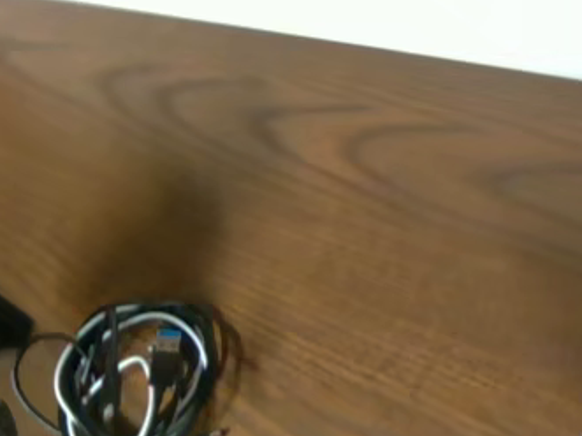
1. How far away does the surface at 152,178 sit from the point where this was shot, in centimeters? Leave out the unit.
49.3
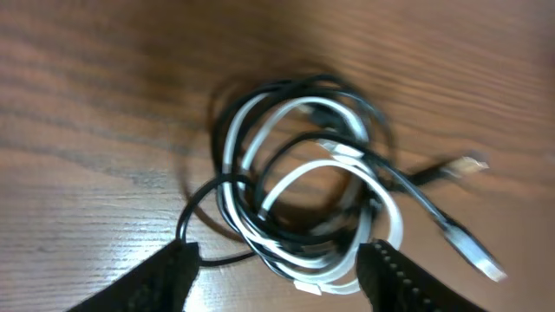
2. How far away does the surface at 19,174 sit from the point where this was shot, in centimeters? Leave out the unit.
13.1
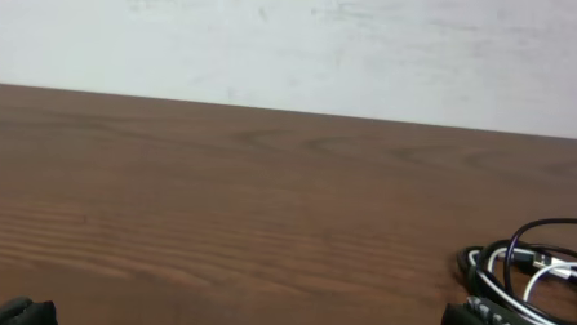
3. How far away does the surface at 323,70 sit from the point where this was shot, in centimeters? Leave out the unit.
59.7
